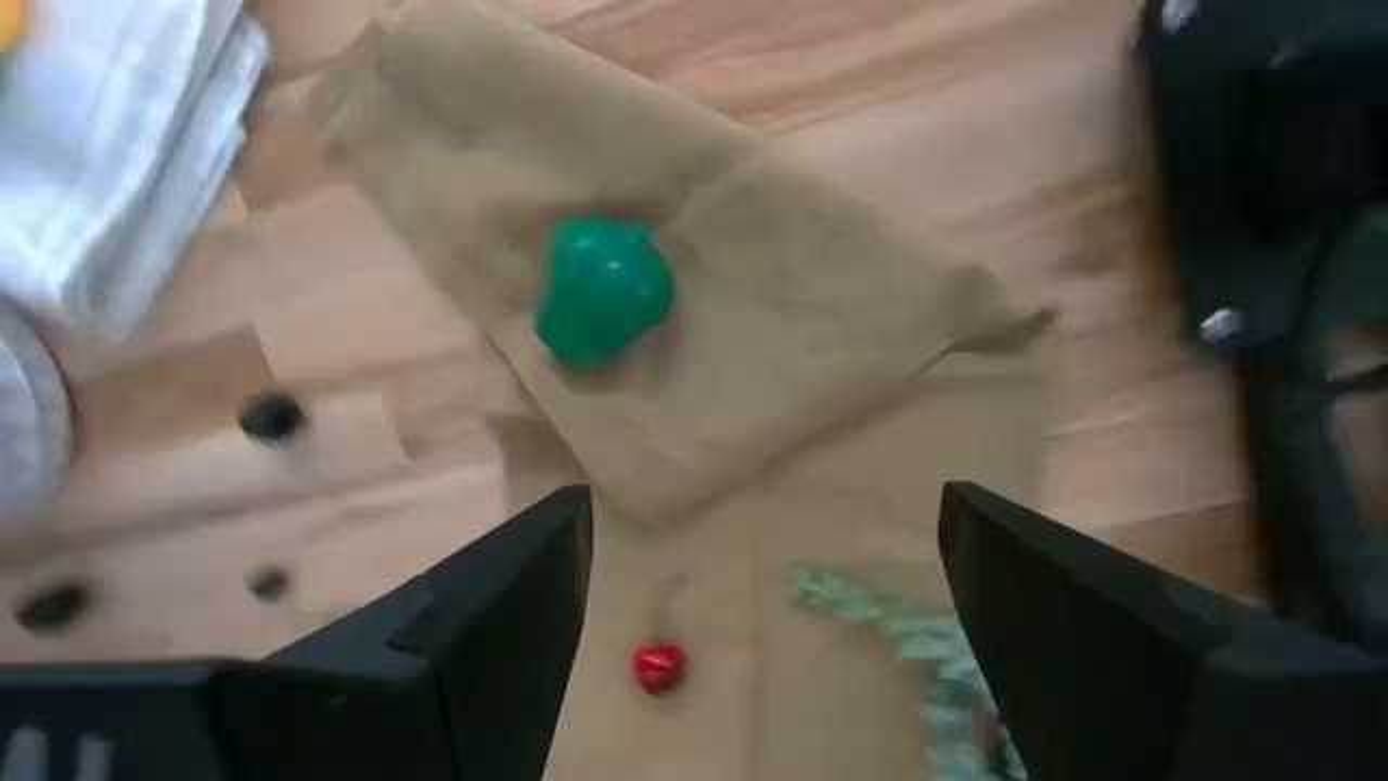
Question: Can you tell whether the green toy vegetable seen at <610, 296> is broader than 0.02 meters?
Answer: yep

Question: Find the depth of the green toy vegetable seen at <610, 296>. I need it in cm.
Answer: I'd say 24.9 centimeters.

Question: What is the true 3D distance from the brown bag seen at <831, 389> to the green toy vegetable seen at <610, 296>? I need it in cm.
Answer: That's roughly 9.3 centimeters.

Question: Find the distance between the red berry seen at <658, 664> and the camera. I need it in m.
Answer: Its depth is about 0.315 meters.

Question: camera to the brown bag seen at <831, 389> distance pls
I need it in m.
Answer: About 0.276 meters.

